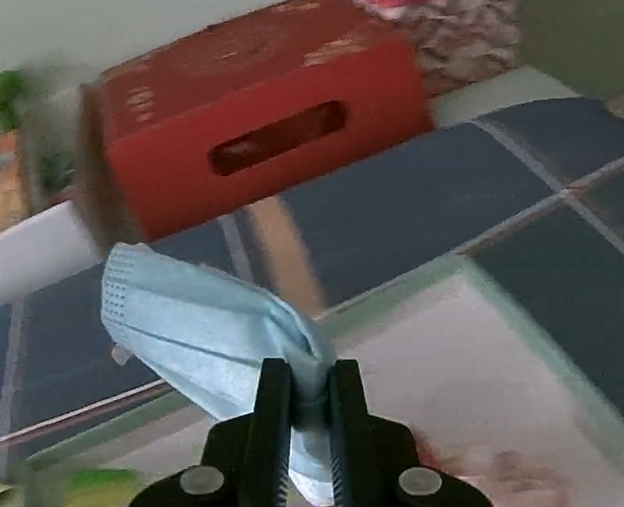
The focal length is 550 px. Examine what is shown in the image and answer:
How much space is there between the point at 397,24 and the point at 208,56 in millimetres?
222

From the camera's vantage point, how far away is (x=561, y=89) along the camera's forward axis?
615mm

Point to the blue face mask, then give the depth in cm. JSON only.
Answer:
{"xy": [195, 316], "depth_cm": 14.0}

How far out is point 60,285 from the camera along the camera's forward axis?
437mm

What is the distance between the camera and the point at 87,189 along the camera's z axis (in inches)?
20.41

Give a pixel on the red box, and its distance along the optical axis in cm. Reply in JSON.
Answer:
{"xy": [255, 130], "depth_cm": 52.8}

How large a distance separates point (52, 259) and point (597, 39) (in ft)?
3.371

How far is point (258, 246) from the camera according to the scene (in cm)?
41.2

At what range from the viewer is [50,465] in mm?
281

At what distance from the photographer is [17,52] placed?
2.046 feet

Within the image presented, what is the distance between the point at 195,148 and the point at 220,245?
0.140 metres

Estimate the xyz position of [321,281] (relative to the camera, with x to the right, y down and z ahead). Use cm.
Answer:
(0.7, 1.9, 36.9)

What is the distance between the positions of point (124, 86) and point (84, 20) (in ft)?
0.453

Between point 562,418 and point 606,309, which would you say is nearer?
point 562,418

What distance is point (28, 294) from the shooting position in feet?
1.440

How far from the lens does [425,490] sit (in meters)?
0.077

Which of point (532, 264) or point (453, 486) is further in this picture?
point (532, 264)

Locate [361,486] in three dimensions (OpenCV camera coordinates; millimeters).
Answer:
(8, 36, 80)

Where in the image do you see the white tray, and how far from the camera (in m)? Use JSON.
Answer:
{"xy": [586, 405], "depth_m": 0.240}

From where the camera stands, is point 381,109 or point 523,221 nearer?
point 523,221
